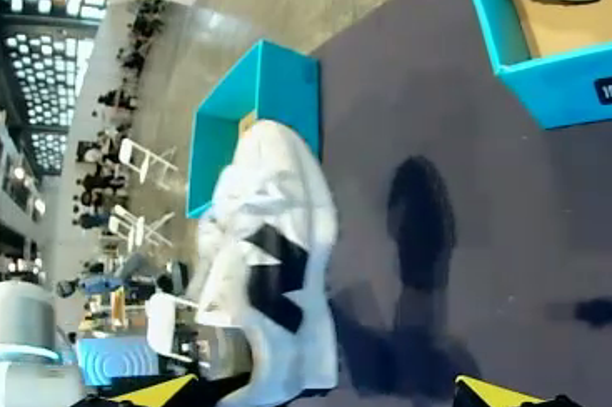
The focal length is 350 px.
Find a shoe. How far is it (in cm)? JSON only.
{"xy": [269, 227], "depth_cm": 29.7}
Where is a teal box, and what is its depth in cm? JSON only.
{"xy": [592, 94], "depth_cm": 23.1}
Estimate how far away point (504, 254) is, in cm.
37.7
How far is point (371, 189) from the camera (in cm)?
54.7
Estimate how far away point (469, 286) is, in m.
0.413
